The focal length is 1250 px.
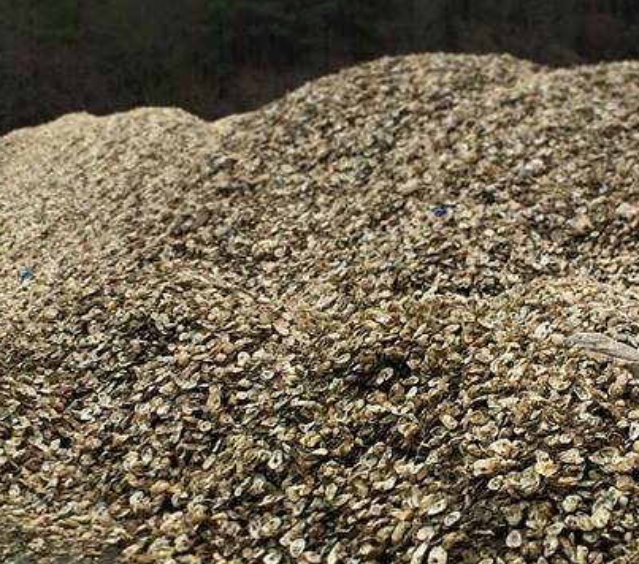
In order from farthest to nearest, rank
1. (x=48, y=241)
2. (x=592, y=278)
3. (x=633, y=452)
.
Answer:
1. (x=48, y=241)
2. (x=592, y=278)
3. (x=633, y=452)

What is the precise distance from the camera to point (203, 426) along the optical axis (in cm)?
903

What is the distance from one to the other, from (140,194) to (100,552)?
42.8 feet

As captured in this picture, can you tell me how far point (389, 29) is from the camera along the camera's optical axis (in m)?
58.0

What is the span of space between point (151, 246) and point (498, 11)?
4609cm

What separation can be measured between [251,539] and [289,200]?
29.5ft

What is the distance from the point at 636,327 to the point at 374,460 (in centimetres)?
305

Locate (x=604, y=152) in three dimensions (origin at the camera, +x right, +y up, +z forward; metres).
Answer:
(3.58, 1.63, 15.62)

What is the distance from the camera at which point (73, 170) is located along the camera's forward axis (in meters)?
27.0

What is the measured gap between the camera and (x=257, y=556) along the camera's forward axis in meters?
7.54

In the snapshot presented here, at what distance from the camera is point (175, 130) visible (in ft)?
86.7

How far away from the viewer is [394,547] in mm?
7216

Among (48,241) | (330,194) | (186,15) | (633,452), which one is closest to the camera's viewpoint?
(633,452)

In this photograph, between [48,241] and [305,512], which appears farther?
[48,241]

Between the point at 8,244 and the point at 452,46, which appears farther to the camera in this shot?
the point at 452,46

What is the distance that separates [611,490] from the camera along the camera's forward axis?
7182 mm

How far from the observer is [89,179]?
2532 cm

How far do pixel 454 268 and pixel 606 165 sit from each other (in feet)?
10.8

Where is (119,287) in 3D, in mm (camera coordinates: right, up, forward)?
(-1930, -51, 12062)

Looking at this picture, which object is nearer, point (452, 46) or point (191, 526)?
point (191, 526)

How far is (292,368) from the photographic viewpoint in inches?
361

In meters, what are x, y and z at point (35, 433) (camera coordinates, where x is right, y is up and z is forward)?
(-2.20, -1.17, 9.69)

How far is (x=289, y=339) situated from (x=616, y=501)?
3367 millimetres
